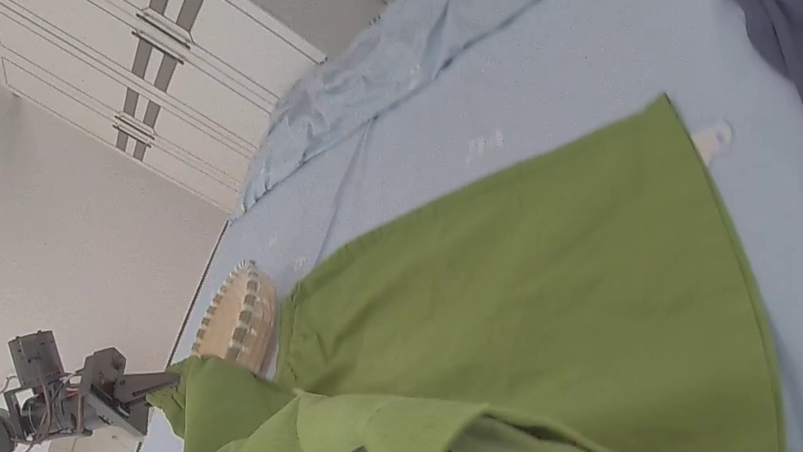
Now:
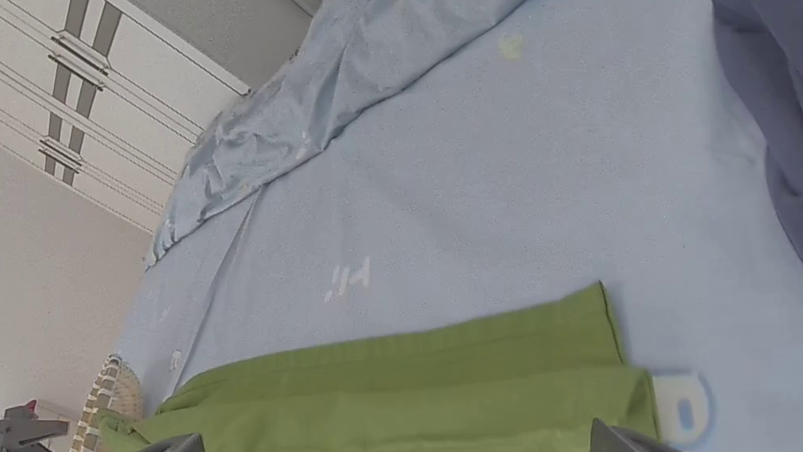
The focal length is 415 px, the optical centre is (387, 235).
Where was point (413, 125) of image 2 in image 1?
[517, 46]
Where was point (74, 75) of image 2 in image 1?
[156, 50]
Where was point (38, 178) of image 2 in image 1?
[108, 155]
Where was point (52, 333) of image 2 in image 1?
[119, 305]
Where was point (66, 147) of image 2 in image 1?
[140, 121]
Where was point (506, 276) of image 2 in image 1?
[605, 107]
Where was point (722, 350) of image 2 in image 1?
[732, 106]
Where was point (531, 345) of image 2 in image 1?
[628, 132]
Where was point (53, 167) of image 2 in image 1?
[125, 142]
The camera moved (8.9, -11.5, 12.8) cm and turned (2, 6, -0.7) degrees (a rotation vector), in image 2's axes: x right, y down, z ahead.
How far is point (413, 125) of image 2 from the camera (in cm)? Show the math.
Match in image 1: (517, 46)
Lens distortion: too large to triangulate
Depth by eye ~ 37.0 cm
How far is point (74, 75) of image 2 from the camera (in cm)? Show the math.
Match in image 1: (156, 50)
Lens distortion: too large to triangulate
Depth by eye ~ 126.5 cm
